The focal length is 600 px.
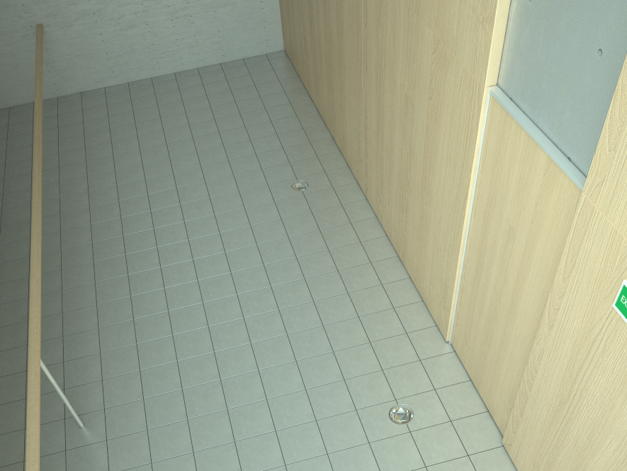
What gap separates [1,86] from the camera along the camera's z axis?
8845 millimetres

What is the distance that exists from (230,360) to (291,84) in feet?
15.7

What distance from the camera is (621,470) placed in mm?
2799

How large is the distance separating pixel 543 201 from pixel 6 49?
7622 mm

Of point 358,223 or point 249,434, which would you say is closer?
point 249,434

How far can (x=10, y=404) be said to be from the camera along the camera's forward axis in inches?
189

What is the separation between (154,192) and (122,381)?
8.92 feet

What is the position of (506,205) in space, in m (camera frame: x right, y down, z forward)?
(1.12, -0.16, 3.75)

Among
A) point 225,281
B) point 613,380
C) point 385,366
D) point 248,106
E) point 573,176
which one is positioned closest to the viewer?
point 613,380

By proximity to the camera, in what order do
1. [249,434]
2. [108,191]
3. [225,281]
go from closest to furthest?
[249,434] → [225,281] → [108,191]

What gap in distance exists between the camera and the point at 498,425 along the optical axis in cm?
425

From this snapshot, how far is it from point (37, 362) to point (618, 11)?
3.67 meters

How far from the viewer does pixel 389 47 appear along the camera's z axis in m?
5.25

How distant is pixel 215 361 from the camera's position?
5.02m

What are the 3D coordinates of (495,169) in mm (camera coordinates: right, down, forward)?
(1063, -360, 3829)

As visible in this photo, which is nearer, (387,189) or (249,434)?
(249,434)

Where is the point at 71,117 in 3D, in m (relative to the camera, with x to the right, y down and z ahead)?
(-3.13, -1.44, 8.62)

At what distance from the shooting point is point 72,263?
622 centimetres

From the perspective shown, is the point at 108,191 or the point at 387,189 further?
the point at 108,191

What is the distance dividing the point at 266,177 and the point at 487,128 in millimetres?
3608

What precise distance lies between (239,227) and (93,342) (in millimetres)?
1942

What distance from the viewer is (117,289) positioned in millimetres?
5850

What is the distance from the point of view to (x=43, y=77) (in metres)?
8.94
